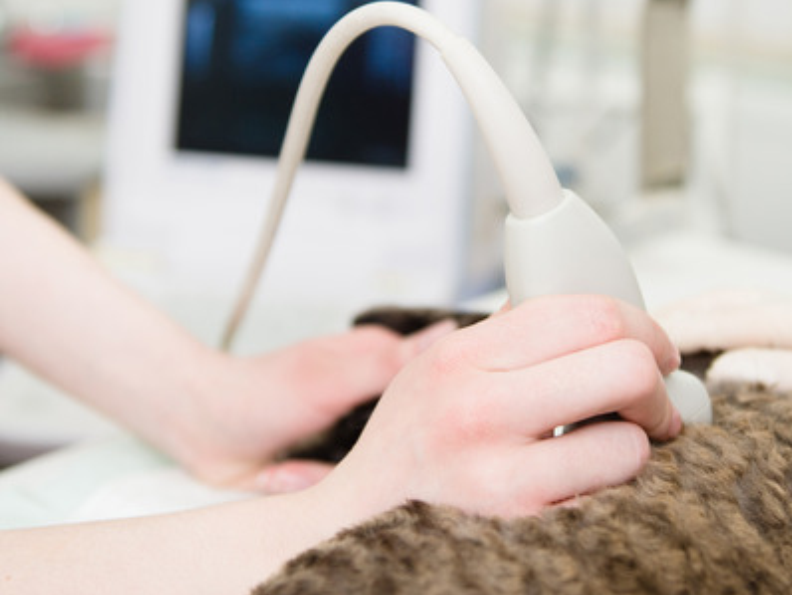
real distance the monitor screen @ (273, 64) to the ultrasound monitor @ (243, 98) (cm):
3.9
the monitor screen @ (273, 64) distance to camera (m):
1.261
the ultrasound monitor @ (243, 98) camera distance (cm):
127.3
